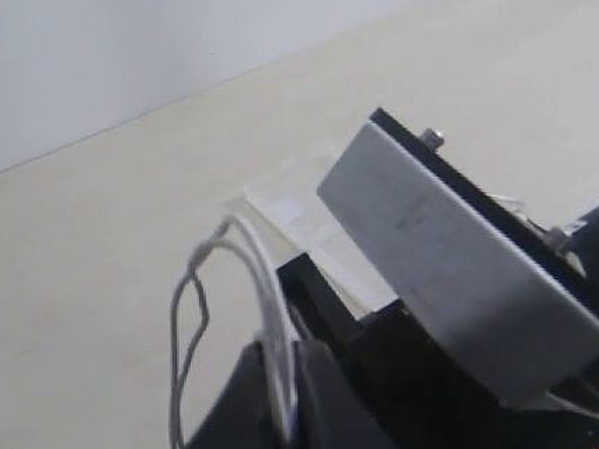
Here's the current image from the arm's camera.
camera depth of the point at <16, 329> (mm): 547
the point at <296, 59> depth from viewpoint (mm): 821
the point at <573, 355>/the point at <202, 216> farther from lens: point at <202, 216>
the point at <10, 418>/the point at <66, 28> farther from lens: point at <66, 28>
lens-to-point at <105, 155> distance (mm): 695
direct distance the point at <10, 418>–the point at <573, 355> (mm): 438
